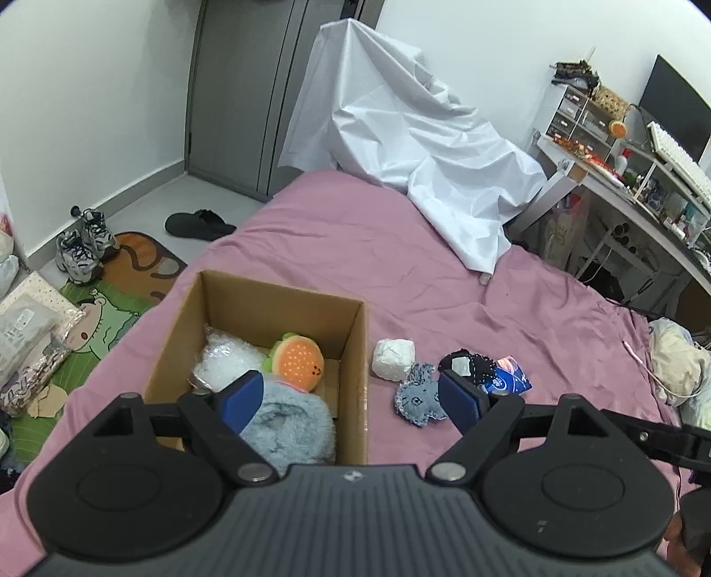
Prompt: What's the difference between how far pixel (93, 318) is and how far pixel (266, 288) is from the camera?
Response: 0.473 metres

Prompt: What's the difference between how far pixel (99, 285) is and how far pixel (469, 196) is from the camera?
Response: 0.113 metres

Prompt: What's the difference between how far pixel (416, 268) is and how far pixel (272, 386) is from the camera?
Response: 0.273 metres

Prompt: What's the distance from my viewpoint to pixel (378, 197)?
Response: 0.622 metres

